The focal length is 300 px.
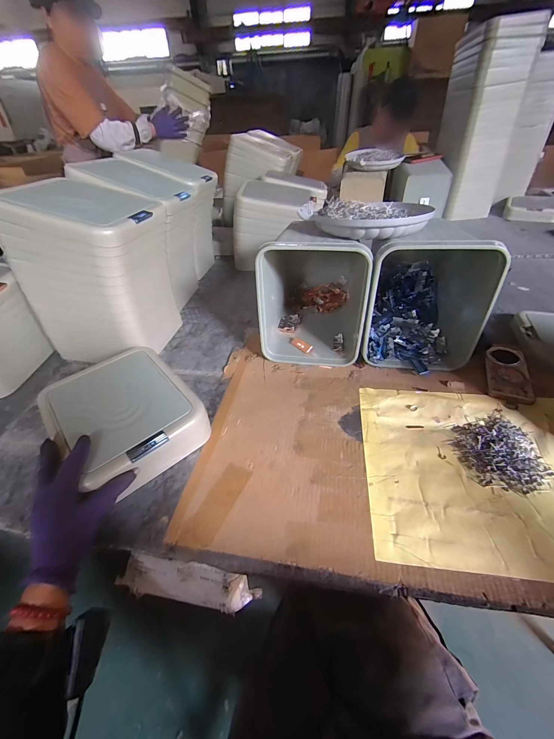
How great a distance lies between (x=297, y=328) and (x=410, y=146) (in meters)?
1.85

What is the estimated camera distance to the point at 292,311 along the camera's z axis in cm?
83.8

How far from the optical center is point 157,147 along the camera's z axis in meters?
1.53

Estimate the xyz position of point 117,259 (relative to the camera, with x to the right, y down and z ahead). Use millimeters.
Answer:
(-293, -201, 546)

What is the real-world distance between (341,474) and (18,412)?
2.112 ft

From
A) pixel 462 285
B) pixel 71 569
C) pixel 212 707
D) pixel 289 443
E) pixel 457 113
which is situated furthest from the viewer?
pixel 457 113

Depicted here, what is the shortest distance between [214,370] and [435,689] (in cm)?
60.7

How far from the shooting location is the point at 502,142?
1227 millimetres

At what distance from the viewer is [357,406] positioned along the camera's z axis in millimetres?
573

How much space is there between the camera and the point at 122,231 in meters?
0.53

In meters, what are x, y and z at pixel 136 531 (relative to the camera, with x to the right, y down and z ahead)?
(-0.196, 0.226, 0.416)

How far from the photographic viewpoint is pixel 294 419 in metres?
0.56

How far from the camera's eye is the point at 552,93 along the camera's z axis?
4.140ft

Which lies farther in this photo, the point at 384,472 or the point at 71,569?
the point at 384,472

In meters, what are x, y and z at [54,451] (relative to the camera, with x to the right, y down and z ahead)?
(-0.327, 0.121, 0.438)

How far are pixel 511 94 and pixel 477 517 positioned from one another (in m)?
1.55

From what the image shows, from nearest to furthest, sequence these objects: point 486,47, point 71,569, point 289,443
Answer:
point 71,569
point 289,443
point 486,47

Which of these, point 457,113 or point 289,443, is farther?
point 457,113

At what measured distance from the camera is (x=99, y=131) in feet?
4.47

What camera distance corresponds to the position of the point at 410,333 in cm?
73.9

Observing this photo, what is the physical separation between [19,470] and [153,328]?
1.190ft

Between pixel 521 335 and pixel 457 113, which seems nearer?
pixel 521 335

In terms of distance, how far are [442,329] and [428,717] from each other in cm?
65.7
